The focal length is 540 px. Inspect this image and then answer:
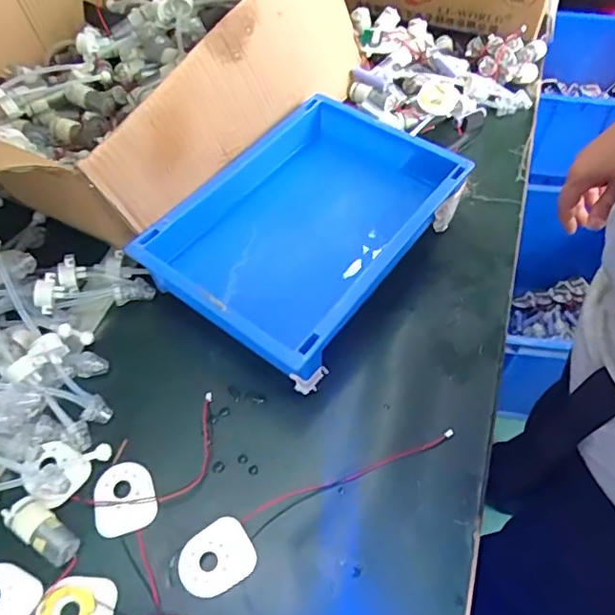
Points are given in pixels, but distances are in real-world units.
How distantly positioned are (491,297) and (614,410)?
0.229 metres

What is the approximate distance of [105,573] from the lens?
0.447 m

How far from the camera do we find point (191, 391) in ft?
1.782

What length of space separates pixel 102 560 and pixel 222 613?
109 mm

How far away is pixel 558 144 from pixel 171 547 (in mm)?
1280

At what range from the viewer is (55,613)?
0.432 m

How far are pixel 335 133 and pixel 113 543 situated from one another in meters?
0.492

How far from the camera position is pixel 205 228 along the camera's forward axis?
1.917ft

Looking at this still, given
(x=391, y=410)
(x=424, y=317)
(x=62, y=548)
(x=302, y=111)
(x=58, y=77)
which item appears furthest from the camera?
(x=58, y=77)

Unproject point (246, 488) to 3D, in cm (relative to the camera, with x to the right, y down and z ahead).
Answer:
(-5.4, 15.9, 48.7)

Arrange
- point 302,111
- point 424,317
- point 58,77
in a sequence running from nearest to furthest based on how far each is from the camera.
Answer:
point 424,317, point 302,111, point 58,77

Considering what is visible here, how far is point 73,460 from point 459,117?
624 millimetres

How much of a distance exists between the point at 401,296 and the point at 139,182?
295 millimetres

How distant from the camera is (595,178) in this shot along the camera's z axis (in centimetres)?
49.4

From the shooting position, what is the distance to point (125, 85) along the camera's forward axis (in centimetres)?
74.1

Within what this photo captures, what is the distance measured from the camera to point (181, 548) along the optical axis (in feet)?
1.510

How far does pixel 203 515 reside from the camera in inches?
18.63

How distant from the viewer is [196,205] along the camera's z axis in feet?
1.850

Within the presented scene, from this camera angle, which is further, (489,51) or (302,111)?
(489,51)

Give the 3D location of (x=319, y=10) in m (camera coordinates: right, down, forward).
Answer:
(0.015, -0.366, 0.659)

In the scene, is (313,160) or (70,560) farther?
(313,160)

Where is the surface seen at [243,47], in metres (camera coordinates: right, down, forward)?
(-0.069, -0.282, 0.580)
